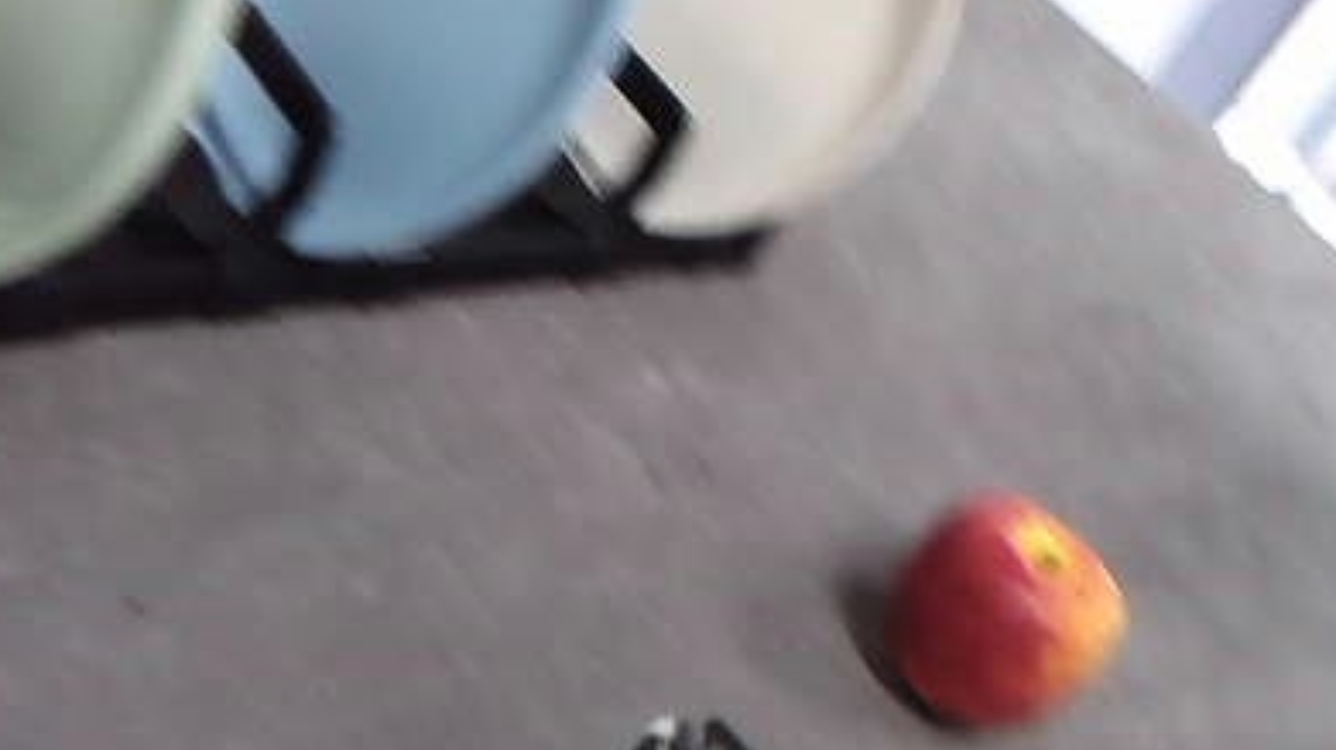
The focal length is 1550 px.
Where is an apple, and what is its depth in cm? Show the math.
Position in the image: (1002, 614)
Edges: (919, 696), (1077, 539)
Apparent size = √((1077 − 919)² + (696 − 539)²) = 223 px
Real size ≈ 7.4 cm
Depth = focal length × real size / apparent size = 1550 × 7.4 / 223 = 51.4 cm
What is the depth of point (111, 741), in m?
0.391
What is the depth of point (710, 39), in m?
0.650
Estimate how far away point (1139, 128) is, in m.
1.000
